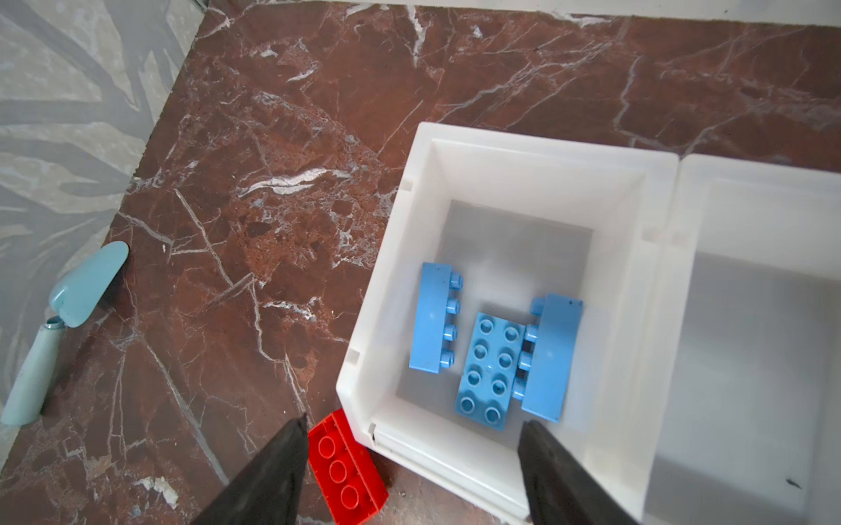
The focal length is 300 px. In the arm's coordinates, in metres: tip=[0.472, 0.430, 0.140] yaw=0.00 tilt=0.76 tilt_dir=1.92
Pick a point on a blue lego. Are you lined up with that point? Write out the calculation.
Blue lego: pixel (433, 356)
Spot straight below the gripper: (456, 385)
Offset right in the image ≈ -0.010 m
Offset up in the image ≈ 0.019 m
Image right, in the arm's axes = (cos(yaw), sin(yaw)) = (cos(0.00), sin(0.00)) = (1.000, 0.000)
Image up, in the arm's axes = (-sin(yaw), cos(yaw)) = (0.000, 1.000)
Move = offset right * image right + offset up * image up = -0.010 * (1.000, 0.000) + 0.019 * (0.000, 1.000) = (-0.010, 0.019) m
New position = tip + move = (0.472, 0.430) + (-0.010, 0.019) = (0.462, 0.449) m
Length of the move = sqrt((-0.010)^2 + 0.019^2) = 0.021 m
Lined up (within 0.02 m)? 0.021 >= 0.02, so no
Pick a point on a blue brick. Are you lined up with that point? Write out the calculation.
Blue brick: pixel (541, 390)
Spot straight below the gripper: (456, 385)
Offset right in the image ≈ 0.049 m
Offset up in the image ≈ 0.002 m
Image right, in the arm's axes = (cos(yaw), sin(yaw)) = (cos(0.00), sin(0.00)) = (1.000, 0.000)
Image up, in the arm's axes = (-sin(yaw), cos(yaw)) = (0.000, 1.000)
Move = offset right * image right + offset up * image up = 0.049 * (1.000, 0.000) + 0.002 * (0.000, 1.000) = (0.049, 0.002) m
New position = tip + move = (0.472, 0.430) + (0.049, 0.002) = (0.521, 0.432) m
Length of the move = sqrt(0.049^2 + 0.002^2) = 0.049 m
Lined up (within 0.02 m)? 0.049 >= 0.02, so no
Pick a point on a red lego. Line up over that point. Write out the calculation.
Red lego: pixel (351, 485)
Spot straight below the gripper: (456, 385)
Offset right in the image ≈ -0.071 m
Offset up in the image ≈ -0.060 m
Image right, in the arm's axes = (cos(yaw), sin(yaw)) = (cos(0.00), sin(0.00)) = (1.000, 0.000)
Image up, in the arm's axes = (-sin(yaw), cos(yaw)) = (0.000, 1.000)
Move = offset right * image right + offset up * image up = -0.071 * (1.000, 0.000) + (-0.060) * (0.000, 1.000) = (-0.071, -0.060) m
New position = tip + move = (0.472, 0.430) + (-0.071, -0.060) = (0.401, 0.370) m
Length of the move = sqrt((-0.071)^2 + (-0.060)^2) = 0.093 m
Lined up before the move (within 0.02 m)? 0.093 >= 0.02, so no
